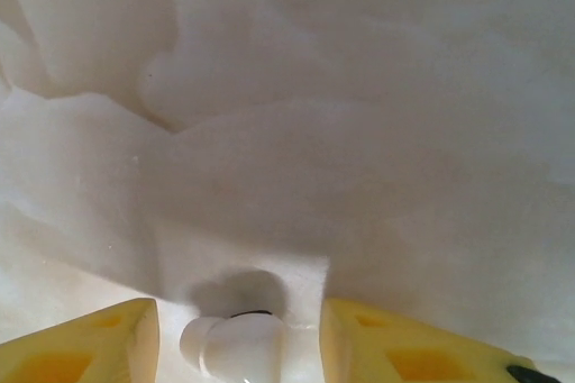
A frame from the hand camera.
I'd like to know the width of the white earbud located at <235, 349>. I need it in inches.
0.8 in.
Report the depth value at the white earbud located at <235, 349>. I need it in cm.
8.7 cm.
